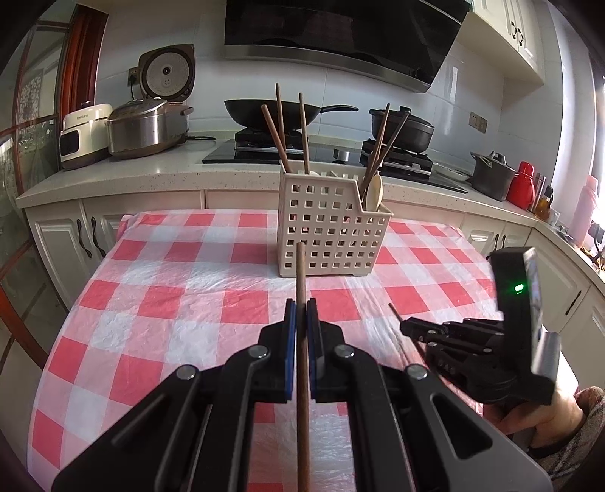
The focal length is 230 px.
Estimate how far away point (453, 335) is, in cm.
18.7
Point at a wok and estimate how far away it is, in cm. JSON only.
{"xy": [246, 113], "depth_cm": 57.1}
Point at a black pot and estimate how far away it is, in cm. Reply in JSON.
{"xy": [414, 135], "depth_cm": 63.7}
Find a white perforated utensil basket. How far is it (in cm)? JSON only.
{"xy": [320, 212], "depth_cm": 27.6}
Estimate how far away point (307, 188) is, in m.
0.26
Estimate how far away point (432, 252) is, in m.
0.44
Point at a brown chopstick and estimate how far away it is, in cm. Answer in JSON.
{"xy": [286, 164], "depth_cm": 23.5}
